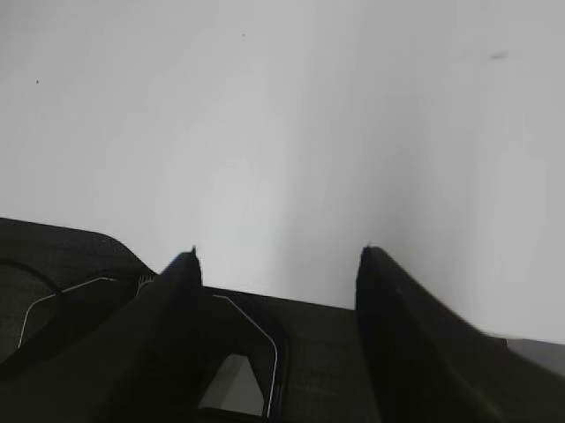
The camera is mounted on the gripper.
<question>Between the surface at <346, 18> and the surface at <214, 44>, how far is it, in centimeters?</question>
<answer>9.2 cm</answer>
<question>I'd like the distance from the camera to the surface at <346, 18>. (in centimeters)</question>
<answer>29.4 cm</answer>
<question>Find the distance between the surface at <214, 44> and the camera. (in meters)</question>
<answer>0.300 m</answer>
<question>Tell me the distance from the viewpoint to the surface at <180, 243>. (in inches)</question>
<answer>11.2 in</answer>
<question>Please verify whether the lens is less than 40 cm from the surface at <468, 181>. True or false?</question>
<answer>true</answer>
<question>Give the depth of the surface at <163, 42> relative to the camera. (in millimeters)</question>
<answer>304 mm</answer>
